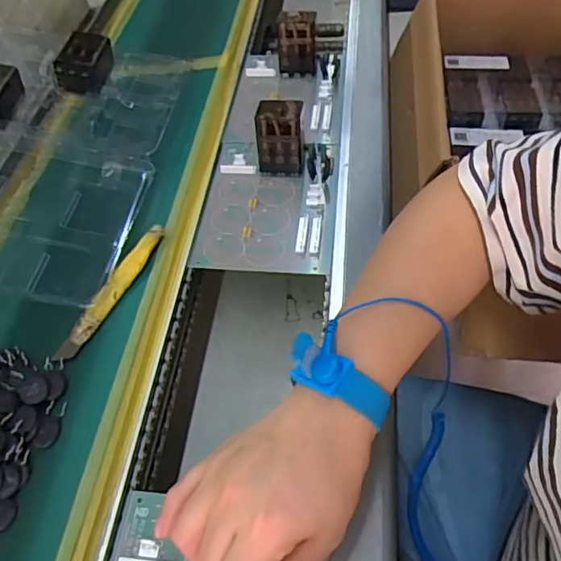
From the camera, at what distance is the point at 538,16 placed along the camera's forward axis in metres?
0.688

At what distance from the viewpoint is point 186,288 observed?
1.456 ft

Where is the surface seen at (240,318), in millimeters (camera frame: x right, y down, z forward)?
(-41, 39, 533)

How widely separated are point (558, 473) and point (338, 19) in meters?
0.853

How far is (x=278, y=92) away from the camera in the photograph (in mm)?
584

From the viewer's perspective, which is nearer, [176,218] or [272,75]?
[176,218]

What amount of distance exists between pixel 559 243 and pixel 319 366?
0.155 metres

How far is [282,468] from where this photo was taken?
257 mm

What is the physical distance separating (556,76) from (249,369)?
0.565 m

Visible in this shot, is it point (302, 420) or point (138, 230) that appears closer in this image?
point (302, 420)

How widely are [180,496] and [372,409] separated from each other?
4.47 inches

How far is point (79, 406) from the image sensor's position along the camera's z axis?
37.1 centimetres

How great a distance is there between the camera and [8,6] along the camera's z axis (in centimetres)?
67.5

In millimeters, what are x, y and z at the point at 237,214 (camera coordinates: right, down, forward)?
(-40, -61, 486)

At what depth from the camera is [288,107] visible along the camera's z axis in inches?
18.90

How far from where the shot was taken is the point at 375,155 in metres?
0.502

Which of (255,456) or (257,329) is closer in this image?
(255,456)

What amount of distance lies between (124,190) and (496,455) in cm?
42.2

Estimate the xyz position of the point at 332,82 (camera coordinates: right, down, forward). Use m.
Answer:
(0.058, -0.220, 0.579)

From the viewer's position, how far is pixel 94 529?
1.055ft

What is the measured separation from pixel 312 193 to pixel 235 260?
0.099 meters

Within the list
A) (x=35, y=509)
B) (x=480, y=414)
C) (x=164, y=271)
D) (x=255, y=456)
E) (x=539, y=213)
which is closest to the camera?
(x=255, y=456)

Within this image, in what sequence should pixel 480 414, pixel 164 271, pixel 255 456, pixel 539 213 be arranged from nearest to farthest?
pixel 255 456 < pixel 539 213 < pixel 164 271 < pixel 480 414
